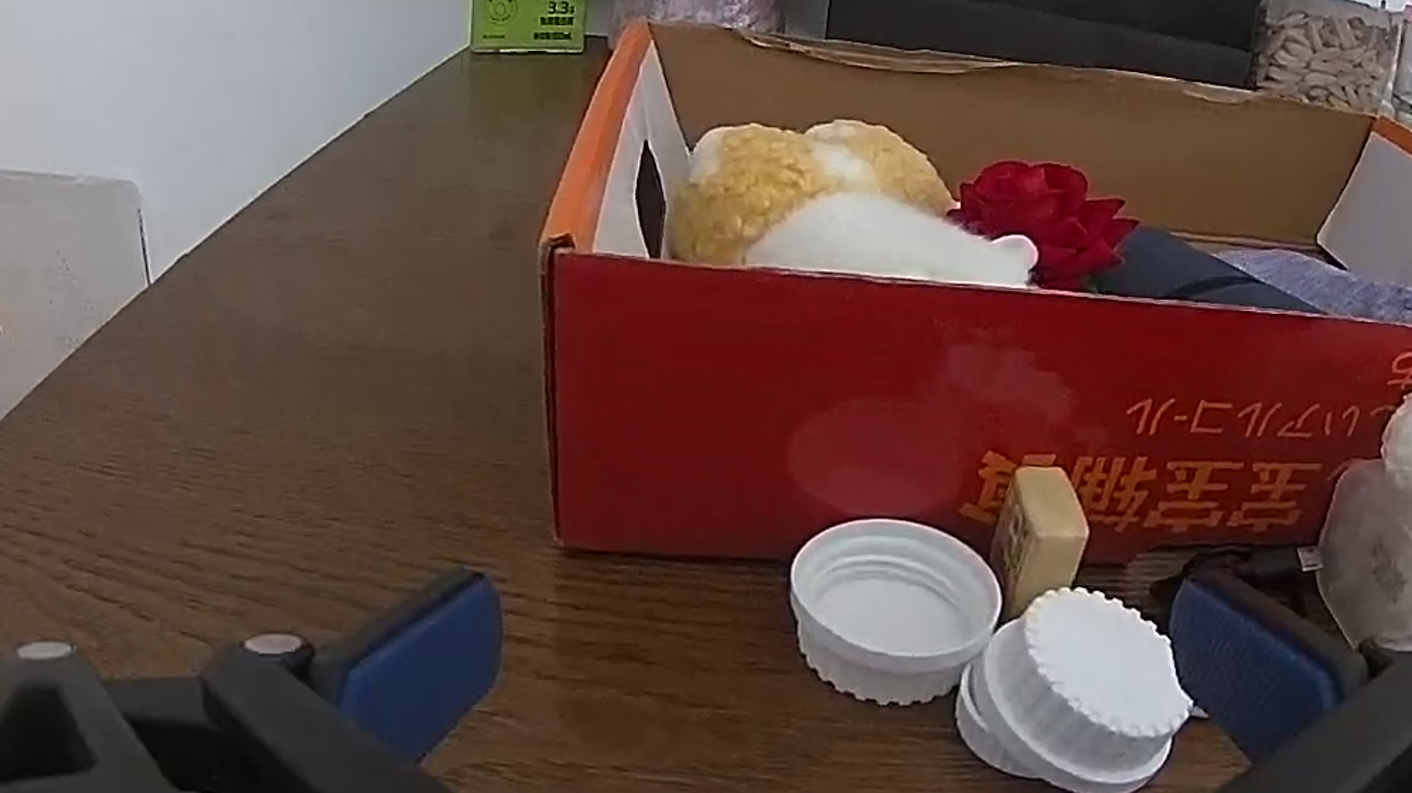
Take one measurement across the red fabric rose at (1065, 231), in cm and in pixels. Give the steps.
True span ≈ 4.7 cm
Edges: (985, 170), (1109, 265)
Span in the image = √((1109 - 985)² + (265 - 170)²) = 156 px
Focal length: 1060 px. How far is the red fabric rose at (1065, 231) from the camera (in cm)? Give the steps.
Depth = focal length × true span / span in the image = 1060 × 4.7 / 156 = 31.9 cm
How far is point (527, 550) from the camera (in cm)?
22.3
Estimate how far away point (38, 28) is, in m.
0.696
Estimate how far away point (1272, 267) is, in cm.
36.6
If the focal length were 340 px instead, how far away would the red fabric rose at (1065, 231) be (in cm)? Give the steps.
Depth = focal length × true span / span in the image = 340 × 4.7 / 156 = 10.2 cm
